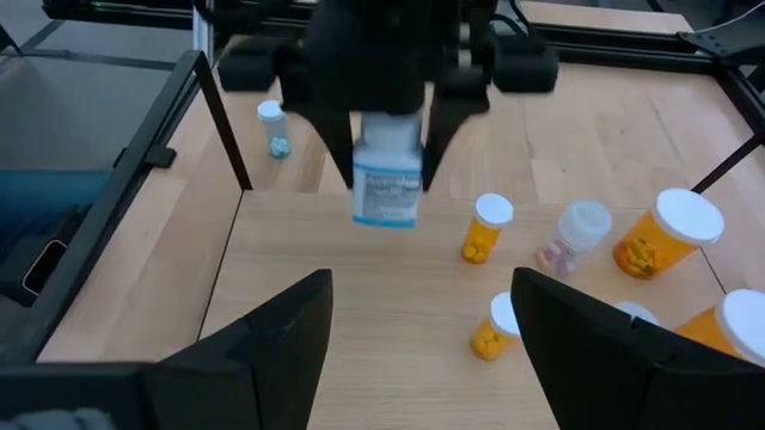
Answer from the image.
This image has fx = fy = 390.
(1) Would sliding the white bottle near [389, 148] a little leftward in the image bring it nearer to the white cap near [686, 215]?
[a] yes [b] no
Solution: [b]
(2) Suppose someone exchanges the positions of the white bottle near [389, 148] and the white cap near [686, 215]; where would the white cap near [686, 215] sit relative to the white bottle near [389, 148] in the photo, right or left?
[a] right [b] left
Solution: [b]
